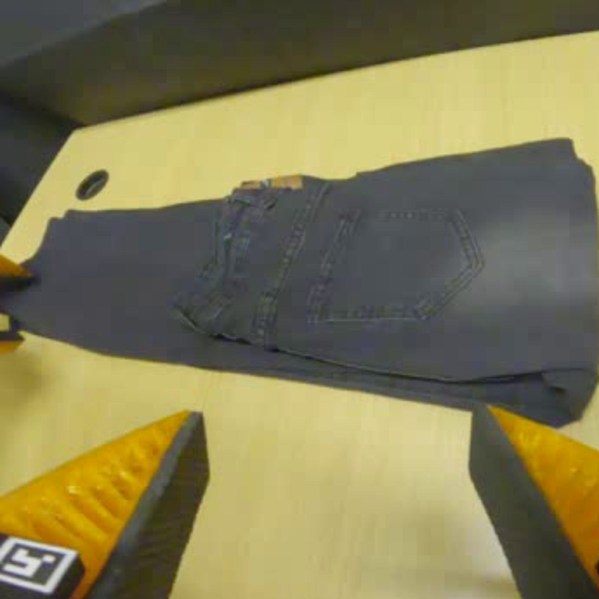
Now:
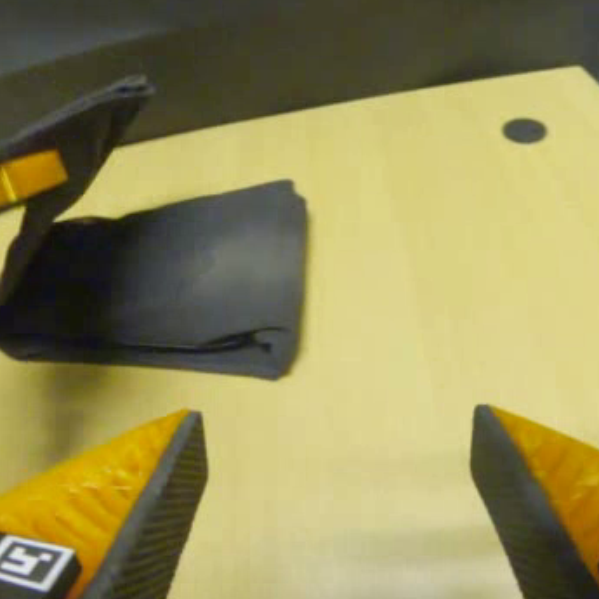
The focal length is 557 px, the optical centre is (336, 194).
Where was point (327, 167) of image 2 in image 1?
[597, 116]
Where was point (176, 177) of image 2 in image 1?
[407, 119]
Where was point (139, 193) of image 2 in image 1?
[364, 141]
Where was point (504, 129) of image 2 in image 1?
out of view
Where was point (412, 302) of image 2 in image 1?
out of view
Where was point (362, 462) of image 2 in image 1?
out of view
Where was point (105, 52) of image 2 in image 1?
out of view
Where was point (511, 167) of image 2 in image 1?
out of view
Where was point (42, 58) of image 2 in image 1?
out of view
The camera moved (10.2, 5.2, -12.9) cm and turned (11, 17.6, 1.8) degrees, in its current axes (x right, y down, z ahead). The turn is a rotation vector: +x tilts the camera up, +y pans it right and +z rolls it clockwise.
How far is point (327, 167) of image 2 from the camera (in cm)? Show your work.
In image 1: (597, 116)
Lens distortion: too large to triangulate
Depth by eye ≈ 64.8 cm
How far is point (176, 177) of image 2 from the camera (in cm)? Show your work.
In image 1: (407, 119)
Lens distortion: too large to triangulate
Depth by eye ≈ 69.7 cm
